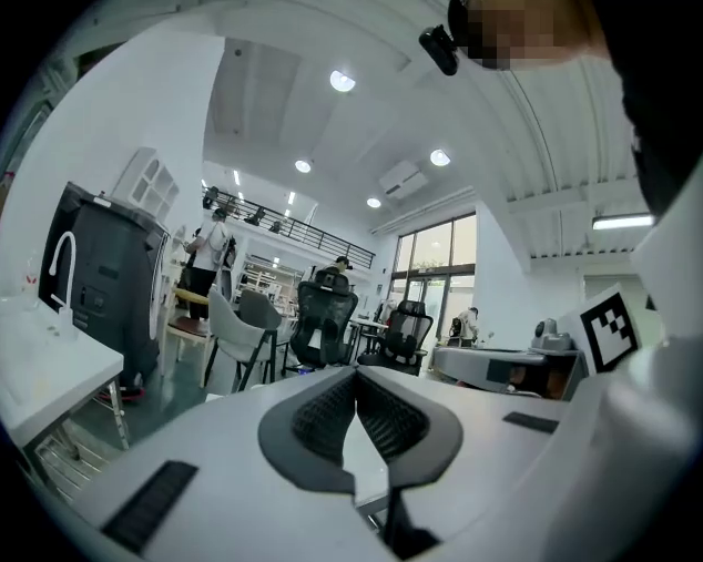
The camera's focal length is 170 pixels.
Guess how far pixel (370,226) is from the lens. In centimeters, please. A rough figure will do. 711 centimeters
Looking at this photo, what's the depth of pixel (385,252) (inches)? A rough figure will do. 268 inches
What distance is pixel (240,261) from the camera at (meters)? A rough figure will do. 4.91 meters
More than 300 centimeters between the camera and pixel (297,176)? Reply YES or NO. YES
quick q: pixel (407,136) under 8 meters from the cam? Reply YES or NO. YES
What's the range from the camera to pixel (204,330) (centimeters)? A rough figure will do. 101 centimeters
